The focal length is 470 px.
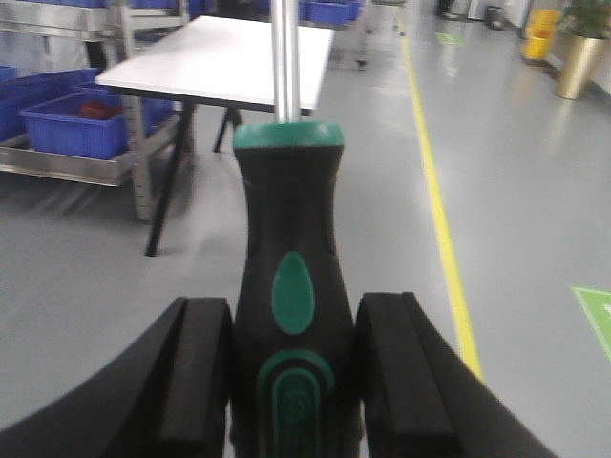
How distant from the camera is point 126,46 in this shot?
62.93 inches

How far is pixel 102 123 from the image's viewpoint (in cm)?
167.2

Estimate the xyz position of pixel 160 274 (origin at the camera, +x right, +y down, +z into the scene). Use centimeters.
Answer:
(-49.7, 24.3, 174.2)

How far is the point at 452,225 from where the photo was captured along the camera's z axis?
7.153 ft

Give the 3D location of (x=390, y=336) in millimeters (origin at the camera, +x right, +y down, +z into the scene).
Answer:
(19, 25, 93)

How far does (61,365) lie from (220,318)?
58.74 inches

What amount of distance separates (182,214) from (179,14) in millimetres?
889

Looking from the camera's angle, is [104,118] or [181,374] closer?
[181,374]

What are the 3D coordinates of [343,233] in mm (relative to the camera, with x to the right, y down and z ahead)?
(206, 108, 2047)

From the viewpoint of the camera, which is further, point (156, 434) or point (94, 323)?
point (94, 323)

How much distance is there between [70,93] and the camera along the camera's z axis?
220.3cm

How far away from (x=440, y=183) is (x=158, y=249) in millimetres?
1512

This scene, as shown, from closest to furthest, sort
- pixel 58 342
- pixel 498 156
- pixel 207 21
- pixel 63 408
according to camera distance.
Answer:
1. pixel 63 408
2. pixel 58 342
3. pixel 207 21
4. pixel 498 156

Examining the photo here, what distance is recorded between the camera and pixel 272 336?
100 mm

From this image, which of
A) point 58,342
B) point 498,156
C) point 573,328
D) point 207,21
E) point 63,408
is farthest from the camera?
point 498,156

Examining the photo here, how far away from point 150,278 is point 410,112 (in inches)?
95.37

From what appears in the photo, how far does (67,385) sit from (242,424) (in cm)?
143.0

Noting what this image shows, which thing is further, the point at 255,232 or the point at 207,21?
the point at 207,21

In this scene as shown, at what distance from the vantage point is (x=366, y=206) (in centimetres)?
226.3

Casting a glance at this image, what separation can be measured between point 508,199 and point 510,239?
0.392m

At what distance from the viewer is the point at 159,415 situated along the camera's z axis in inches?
3.16

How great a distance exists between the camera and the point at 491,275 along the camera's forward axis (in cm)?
188.5

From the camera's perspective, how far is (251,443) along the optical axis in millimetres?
103
